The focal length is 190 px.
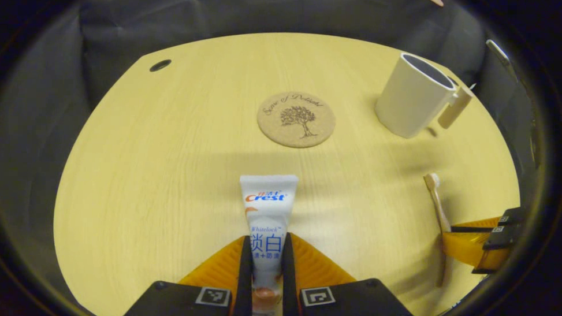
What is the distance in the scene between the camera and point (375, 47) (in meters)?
0.37

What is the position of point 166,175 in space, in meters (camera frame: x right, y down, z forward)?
(-0.121, 0.021, 0.168)

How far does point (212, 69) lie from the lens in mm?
269

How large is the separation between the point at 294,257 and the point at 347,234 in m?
0.07

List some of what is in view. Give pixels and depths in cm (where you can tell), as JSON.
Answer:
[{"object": "toothpaste", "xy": [267, 209]}, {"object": "cup", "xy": [413, 96], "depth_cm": 16.1}]

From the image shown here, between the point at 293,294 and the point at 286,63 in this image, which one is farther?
the point at 286,63

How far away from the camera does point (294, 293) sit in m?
0.06

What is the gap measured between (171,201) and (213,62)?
10.95 inches

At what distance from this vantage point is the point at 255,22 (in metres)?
0.43

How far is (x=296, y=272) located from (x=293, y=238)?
0.04 meters

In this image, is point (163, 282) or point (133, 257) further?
point (133, 257)

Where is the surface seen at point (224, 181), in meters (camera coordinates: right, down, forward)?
(-0.054, 0.025, 0.170)

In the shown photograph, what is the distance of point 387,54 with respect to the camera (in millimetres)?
361

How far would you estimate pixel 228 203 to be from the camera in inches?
6.26

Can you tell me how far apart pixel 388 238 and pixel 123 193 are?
11.54 inches

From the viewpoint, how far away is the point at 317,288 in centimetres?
6.1

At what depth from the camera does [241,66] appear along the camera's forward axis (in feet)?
0.89

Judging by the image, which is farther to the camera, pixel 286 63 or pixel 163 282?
pixel 286 63
